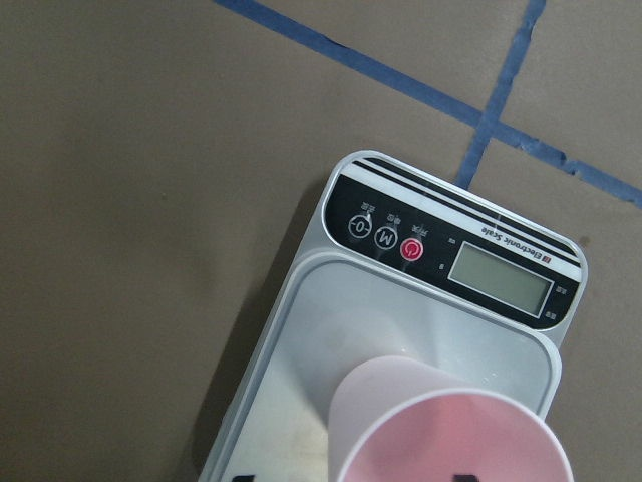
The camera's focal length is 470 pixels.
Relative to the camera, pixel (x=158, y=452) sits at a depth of 24.9 cm.
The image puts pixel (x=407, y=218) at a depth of 23.8 cm.
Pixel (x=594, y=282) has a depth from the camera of 26.9 cm.
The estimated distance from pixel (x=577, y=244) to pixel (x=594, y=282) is 2.5 cm.
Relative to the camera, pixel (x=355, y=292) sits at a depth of 22.2 cm.
